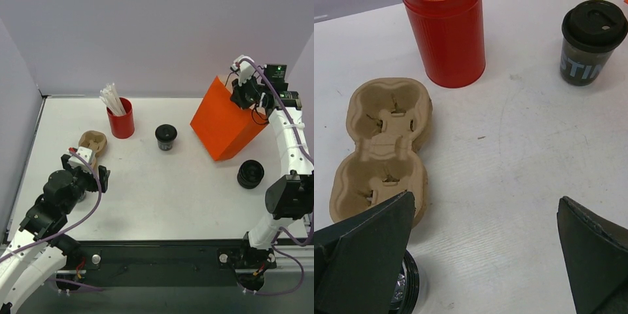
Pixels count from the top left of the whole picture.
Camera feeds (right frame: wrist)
**Question:** What left-right shift would put the TCP in line with the red cup @ (447, 38)? Report lengths in cm.
**Answer:** 6.2cm to the left

**Question:** What forward advance puts the fingertips level with the red cup @ (447, 38)? Report lengths in cm.
**Answer:** approx. 28.6cm

**Question:** The cup carrier @ (381, 149) sits on which side of the fingers, left or right?
**Answer:** left

